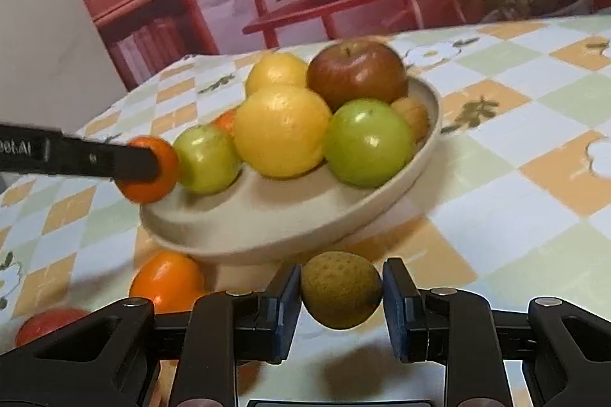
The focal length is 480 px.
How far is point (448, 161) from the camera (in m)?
0.267
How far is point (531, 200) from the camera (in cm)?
21.6
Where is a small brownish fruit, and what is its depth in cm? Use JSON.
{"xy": [342, 289], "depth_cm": 13.3}
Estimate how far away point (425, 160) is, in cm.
23.4
